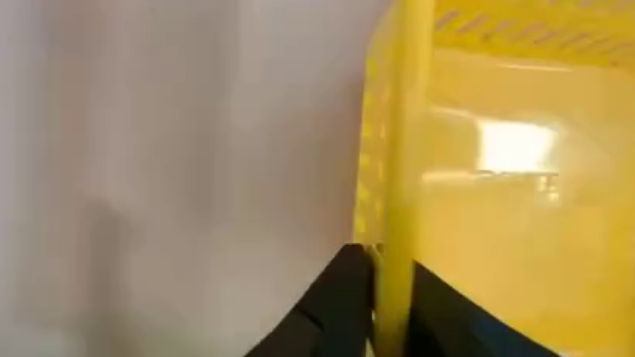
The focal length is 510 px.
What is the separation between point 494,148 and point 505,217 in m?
0.025

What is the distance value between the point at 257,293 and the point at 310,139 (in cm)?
5.8

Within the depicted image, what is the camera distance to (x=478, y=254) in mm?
179

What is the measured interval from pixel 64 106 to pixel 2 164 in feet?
0.106

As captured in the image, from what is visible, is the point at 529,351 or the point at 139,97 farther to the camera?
the point at 139,97

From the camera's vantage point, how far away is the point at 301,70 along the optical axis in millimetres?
172

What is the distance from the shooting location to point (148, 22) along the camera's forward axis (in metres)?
0.176

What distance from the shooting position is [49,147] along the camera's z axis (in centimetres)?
18.3

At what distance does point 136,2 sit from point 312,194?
0.089 m

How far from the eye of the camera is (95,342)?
18.8 centimetres

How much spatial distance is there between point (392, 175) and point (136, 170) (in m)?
0.128

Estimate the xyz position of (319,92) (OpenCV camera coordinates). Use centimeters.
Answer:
(0.1, -2.9, 17.2)

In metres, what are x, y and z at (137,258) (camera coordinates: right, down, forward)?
(-0.065, 0.029, 0.183)

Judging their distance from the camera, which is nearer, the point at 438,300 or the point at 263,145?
the point at 438,300

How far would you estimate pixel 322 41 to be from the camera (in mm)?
170

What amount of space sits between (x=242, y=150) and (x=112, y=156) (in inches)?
1.84

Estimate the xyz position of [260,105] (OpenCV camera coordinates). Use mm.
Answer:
(-19, -25, 174)

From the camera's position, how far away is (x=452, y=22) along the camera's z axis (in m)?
0.152

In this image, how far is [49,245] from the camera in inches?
7.33

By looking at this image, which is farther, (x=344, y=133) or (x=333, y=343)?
(x=344, y=133)

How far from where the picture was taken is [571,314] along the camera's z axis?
0.189m
